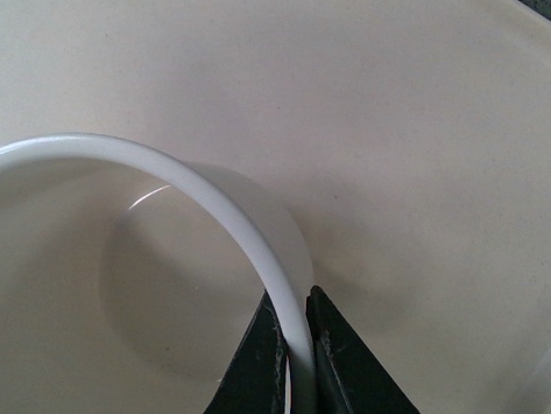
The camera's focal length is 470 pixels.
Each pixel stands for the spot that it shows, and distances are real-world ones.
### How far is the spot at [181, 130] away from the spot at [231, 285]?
Approximately 6.7 cm.

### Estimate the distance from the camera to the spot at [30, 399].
Approximately 12.5 cm.

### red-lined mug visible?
No.

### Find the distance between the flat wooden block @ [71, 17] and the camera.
Not found.

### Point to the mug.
[107, 299]

